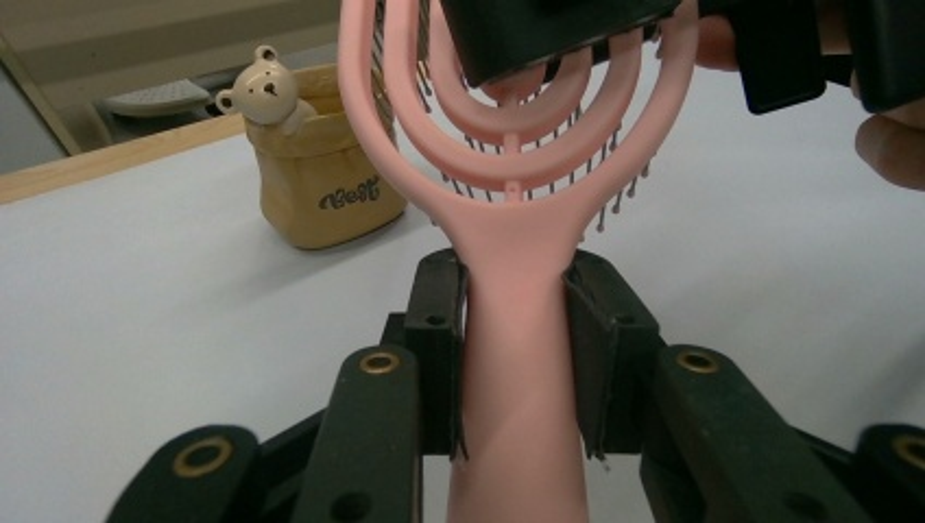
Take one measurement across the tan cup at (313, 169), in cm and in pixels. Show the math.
True size ≈ 10.3 cm
Edge pixels: (253, 52), (350, 240)
Apparent size = √((350 - 253)² + (240 - 52)²) = 212 px
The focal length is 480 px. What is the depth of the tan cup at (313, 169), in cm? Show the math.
Depth = focal length × true size / apparent size = 480 × 10.3 / 212 = 23.3 cm
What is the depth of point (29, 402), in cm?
20.6
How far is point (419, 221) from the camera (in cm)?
28.6
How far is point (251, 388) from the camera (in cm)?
20.6
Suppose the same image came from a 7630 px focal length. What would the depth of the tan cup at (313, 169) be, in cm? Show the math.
Depth = focal length × true size / apparent size = 7630 × 10.3 / 212 = 370.7 cm
